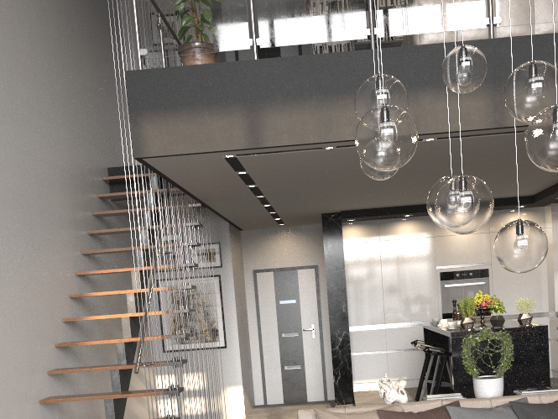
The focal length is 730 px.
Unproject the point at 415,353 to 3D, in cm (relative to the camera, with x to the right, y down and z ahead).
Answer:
(186, 192, 978)

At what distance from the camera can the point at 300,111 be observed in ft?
17.8

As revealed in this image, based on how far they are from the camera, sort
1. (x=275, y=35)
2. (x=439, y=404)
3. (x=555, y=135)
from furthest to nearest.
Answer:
(x=275, y=35), (x=439, y=404), (x=555, y=135)

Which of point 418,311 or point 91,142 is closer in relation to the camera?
point 91,142

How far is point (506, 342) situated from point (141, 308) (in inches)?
145

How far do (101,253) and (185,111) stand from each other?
2.76m

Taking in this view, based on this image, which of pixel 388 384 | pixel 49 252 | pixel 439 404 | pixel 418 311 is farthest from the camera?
pixel 418 311

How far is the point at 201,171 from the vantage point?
20.3ft

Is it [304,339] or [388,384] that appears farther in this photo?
[304,339]

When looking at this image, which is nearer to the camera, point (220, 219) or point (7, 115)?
point (7, 115)

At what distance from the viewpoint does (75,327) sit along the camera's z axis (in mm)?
7172

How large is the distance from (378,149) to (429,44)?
2876 millimetres

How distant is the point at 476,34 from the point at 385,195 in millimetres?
3105

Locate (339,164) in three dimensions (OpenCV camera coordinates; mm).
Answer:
(506, -359, 6333)

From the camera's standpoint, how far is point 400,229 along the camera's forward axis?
9.99m

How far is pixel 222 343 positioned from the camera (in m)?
9.86

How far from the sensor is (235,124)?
5.46 meters

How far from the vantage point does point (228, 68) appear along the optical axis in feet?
18.1

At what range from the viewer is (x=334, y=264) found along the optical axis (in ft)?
31.7

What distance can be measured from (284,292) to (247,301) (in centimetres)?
58

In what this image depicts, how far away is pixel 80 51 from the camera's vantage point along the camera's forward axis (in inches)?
336

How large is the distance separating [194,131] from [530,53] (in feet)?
7.87

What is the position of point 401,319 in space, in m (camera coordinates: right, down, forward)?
(1.66, 1.46, 9.85)
